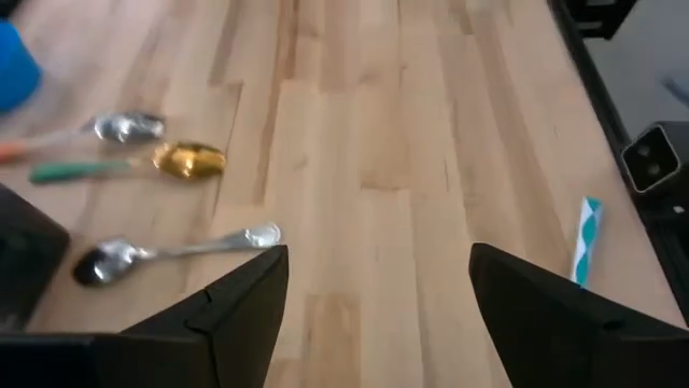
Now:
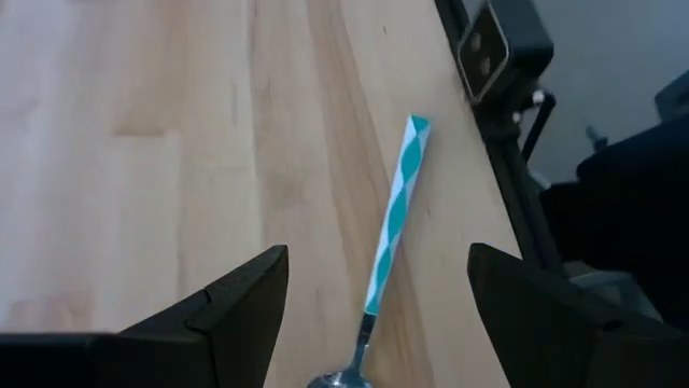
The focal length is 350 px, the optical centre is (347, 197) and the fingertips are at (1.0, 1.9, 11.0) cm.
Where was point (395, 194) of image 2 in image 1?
[579, 256]
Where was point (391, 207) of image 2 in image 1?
[576, 265]
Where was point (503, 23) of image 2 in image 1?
[675, 143]
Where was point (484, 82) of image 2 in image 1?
[654, 181]
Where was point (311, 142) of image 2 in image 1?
[506, 211]
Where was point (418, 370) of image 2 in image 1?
out of view
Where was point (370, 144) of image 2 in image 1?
[552, 216]
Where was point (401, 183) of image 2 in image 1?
[583, 248]
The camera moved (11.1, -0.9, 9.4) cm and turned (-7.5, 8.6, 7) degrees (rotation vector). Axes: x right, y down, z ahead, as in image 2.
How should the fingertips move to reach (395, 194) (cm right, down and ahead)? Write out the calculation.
In image 1: (579, 256)
Lens distortion: small
Corrected for the turn = (579, 256) rotated by (7.5, -8.6, -7) degrees = (511, 184)
Disparity in x = 511 − 395 = 116 px
Pixels from centre = 511 − 347 = 164 px
Depth = (focal length × move right − pixels from centre × move ahead) / disparity = (350 × 11.1 − 164 × 9.4) / 116 = (3885 − 1541.6) / 116 = 2343.4 / 116 = 20.2 cm
Right of the camera = (x − centre x) × depth / focal length = (395 − 347) × 20.2 / 350 = 2.8 cm
Down from the camera = (y − centre y) × depth / focal length = (194 − 197) × 20.2 / 350 = -0.2 cm
Offset = (right, down, depth) − fingertips = (2.8, -0.2, 20.2) − (1.0, 1.9, 11.0) = (1.8, -2.1, 9.2) cm
Between the fingers? no
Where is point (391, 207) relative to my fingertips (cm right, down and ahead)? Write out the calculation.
In image 1: (576, 265)
Lens distortion: small
Corrected for the turn = (576, 265) rotated by (7.5, -8.6, -7) degrees = (508, 192)
Disparity in x = 508 − 391 = 117 px
Pixels from centre = 508 − 347 = 161 px
Depth = (focal length × move right − pixels from centre × move ahead) / disparity = (350 × 11.1 − 161 × 9.4) / 117 = (3885 − 1513.4) / 117 = 2371.6 / 117 = 20.3 cm
Right of the camera = (x − centre x) × depth / focal length = (391 − 347) × 20.3 / 350 = 2.6 cm
Down from the camera = (y − centre y) × depth / focal length = (207 − 197) × 20.3 / 350 = 0.6 cm
Offset = (right, down, depth) − fingertips = (2.6, 0.6, 20.3) − (1.0, 1.9, 11.0) = (1.6, -1.3, 9.3) cm
Between the fingers? no
